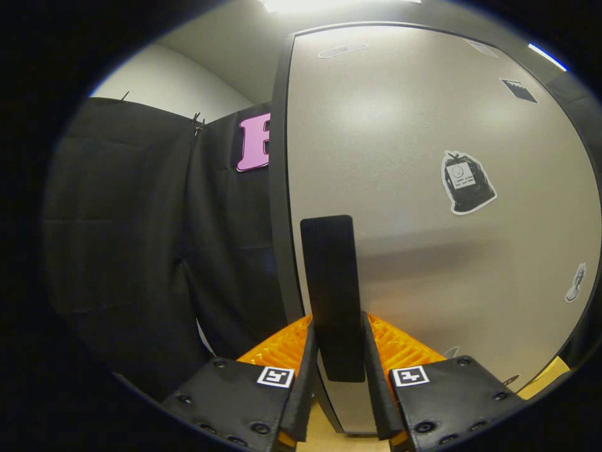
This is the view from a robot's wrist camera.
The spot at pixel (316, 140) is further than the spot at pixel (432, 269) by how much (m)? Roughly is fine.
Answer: 0.03 meters.
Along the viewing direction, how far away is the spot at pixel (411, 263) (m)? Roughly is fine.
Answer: 0.13 meters.
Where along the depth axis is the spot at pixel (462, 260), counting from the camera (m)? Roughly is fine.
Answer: 0.11 meters.
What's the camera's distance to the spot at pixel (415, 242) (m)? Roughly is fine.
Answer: 0.12 meters.
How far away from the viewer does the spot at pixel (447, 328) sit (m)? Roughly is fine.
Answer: 0.11 meters.
